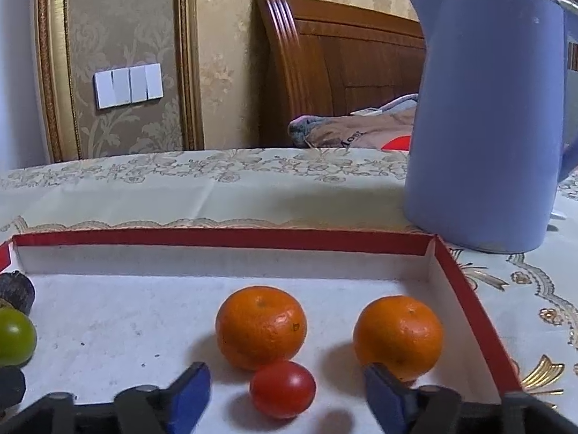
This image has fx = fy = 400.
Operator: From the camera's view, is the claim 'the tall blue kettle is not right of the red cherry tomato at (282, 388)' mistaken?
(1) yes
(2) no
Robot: 1
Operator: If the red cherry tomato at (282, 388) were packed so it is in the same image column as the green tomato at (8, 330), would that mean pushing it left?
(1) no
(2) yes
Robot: 2
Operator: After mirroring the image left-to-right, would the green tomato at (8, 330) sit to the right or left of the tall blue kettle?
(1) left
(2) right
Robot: 2
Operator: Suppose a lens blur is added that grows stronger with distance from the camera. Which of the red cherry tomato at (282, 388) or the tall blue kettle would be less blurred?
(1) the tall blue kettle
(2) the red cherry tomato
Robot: 2
